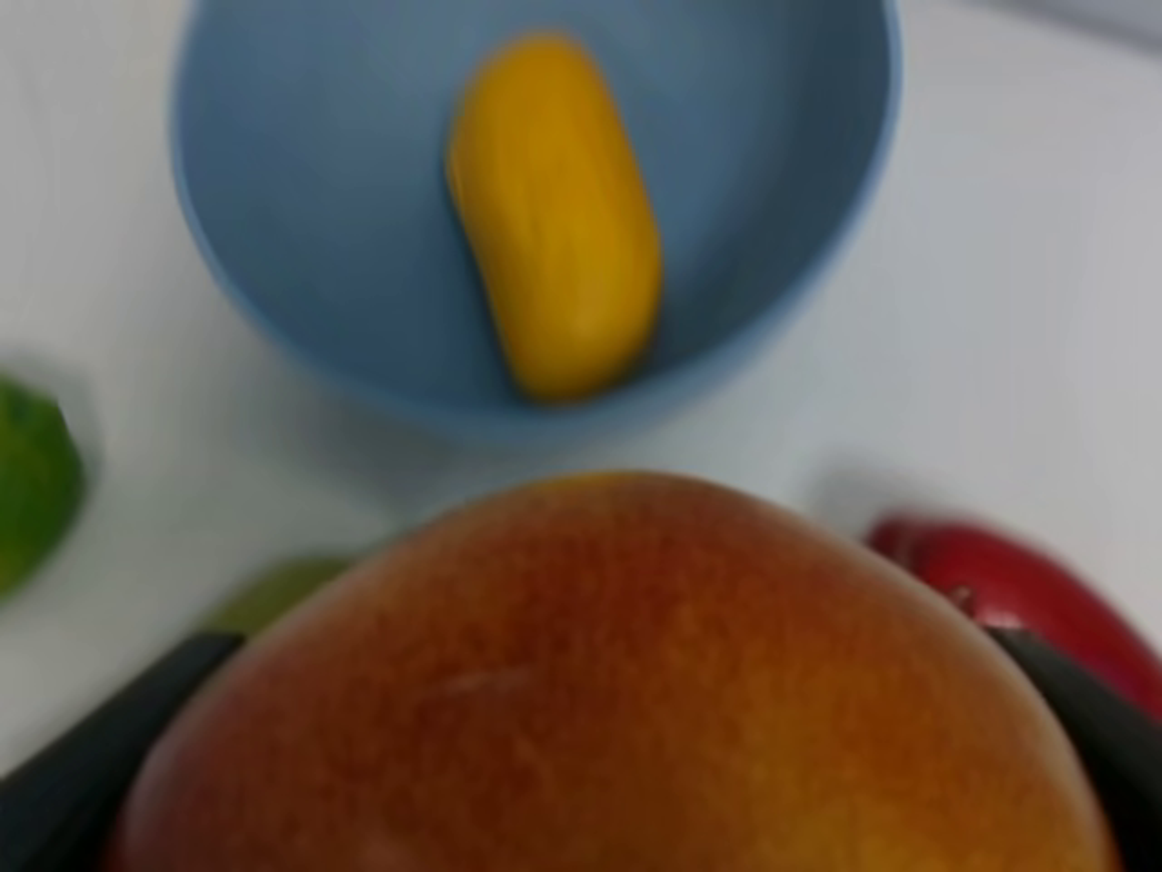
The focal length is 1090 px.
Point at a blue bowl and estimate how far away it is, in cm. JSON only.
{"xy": [313, 104], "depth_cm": 35.8}
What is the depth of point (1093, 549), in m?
0.33
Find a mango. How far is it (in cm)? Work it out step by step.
Location: (547, 182)
Opposite edges: (470, 246), (644, 188)
Span in pixels = √((644 - 470)² + (246 - 188)²) = 183 px
True span ≈ 5.6 cm
Distance = focal length · true span / span in pixels = 1090 · 5.6 / 183 = 33.4 cm
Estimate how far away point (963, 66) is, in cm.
38.3
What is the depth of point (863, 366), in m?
0.35
